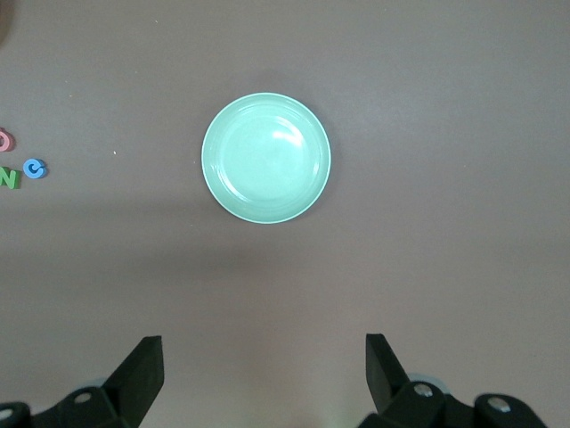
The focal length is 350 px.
What is the current distance between the fingertips and the pale mint-green plate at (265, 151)? [cm] Answer: 41.3 cm
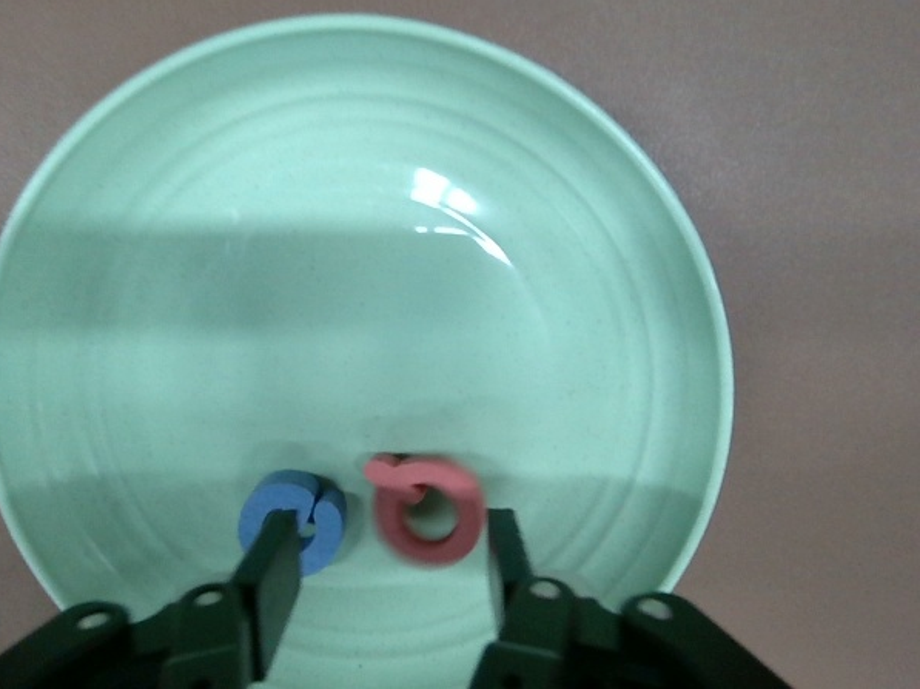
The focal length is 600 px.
What is the current distance between the fingertips and the pale mint-green plate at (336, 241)? [cm] Answer: 8.4 cm
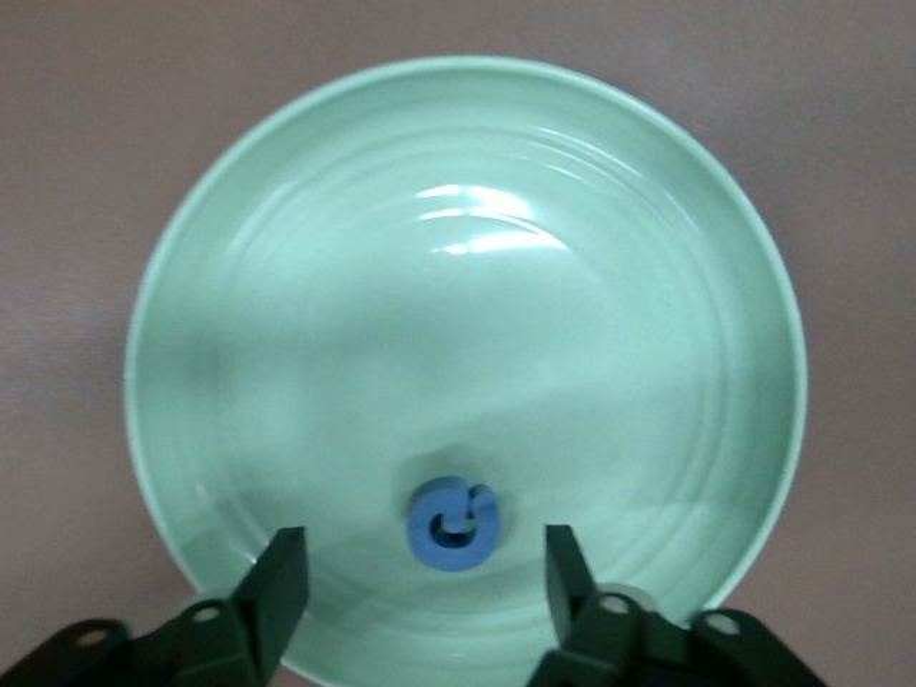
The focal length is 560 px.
What is the current distance between the fingertips and the pale mint-green plate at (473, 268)? [cm] Answer: 8.6 cm
